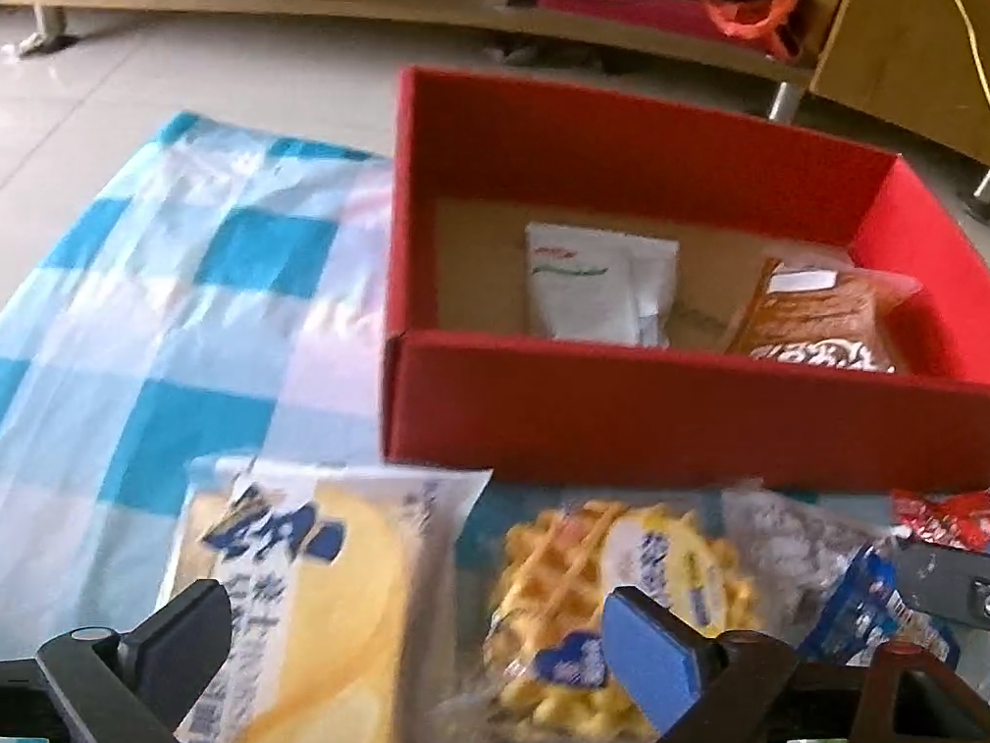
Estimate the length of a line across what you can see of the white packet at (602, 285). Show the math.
True span ~ 6.3 cm
Edge pixels: (528, 279), (674, 291)
Span in pixels = sqrt((674 - 528)**2 + (291 - 279)**2) = 146 px
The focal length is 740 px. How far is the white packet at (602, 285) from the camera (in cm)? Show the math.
Distance from the camera = focal length * true span / span in pixels = 740 * 6.3 / 146 = 31.9 cm
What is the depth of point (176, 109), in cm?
84.4
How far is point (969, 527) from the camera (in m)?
0.241
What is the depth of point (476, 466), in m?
0.251
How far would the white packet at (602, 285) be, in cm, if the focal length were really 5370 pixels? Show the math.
Distance from the camera = focal length * true span / span in pixels = 5370 * 6.3 / 146 = 231.7 cm
